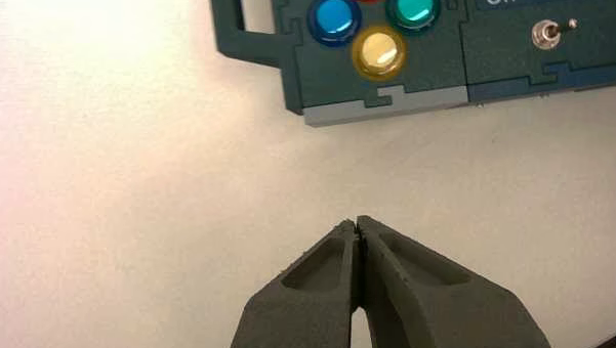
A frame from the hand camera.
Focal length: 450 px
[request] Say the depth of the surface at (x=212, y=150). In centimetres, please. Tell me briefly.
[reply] It's 36.9 centimeters away.
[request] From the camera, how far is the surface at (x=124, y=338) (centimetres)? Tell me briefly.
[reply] That's 38.8 centimeters.
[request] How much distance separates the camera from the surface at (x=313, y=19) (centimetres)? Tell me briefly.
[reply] I'd estimate 26.3 centimeters.
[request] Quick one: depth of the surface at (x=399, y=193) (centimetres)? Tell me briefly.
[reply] Somewhere near 35.9 centimeters.
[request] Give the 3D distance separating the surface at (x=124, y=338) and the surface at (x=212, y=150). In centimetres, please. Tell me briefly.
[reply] It's about 17.9 centimeters.
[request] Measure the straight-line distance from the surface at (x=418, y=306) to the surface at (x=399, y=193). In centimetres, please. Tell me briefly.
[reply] Just about 28.4 centimeters.
